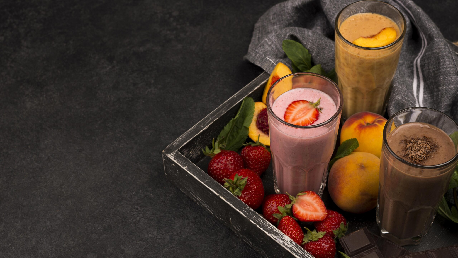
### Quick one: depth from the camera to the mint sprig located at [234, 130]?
86.4 cm

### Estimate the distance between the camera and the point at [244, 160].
85.4 cm

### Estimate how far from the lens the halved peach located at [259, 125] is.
88.6 cm

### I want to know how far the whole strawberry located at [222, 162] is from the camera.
82.2 cm

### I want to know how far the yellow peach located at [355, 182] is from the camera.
79.0 cm

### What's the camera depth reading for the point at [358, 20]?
87.8 cm

